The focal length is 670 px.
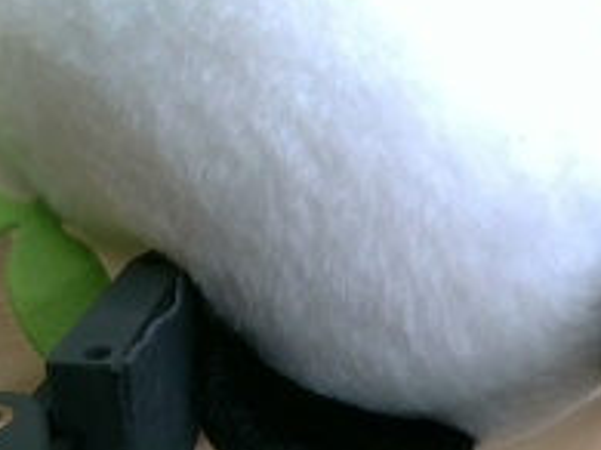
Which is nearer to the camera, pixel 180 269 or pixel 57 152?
pixel 180 269

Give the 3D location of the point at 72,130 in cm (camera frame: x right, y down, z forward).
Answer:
(-3.6, -1.5, 11.2)

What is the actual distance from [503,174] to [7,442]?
7.2cm

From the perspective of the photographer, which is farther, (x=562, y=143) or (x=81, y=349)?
(x=562, y=143)

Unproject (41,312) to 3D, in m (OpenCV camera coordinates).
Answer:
(-0.040, 0.014, 0.106)

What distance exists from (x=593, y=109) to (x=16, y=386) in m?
0.132

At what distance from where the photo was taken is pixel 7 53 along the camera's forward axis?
0.345 ft

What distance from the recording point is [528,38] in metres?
0.101

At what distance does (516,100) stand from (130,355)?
0.065 metres

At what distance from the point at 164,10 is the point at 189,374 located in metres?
0.053

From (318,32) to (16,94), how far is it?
0.047m

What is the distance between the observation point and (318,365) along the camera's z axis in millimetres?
107

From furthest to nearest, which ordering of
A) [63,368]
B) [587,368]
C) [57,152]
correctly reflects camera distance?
[57,152]
[587,368]
[63,368]

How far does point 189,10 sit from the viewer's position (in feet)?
0.333

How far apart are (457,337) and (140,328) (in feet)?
0.161

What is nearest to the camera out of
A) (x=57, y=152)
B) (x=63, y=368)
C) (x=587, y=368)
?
(x=63, y=368)

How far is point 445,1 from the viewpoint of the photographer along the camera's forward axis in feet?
0.328

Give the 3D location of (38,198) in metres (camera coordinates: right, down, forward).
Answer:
(-0.043, -0.004, 0.115)

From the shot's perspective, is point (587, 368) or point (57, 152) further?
point (57, 152)

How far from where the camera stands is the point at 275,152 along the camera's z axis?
0.099m

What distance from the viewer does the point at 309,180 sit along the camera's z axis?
9.9 centimetres

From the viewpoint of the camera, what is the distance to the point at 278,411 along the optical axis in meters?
0.101

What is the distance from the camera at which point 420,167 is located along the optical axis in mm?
97
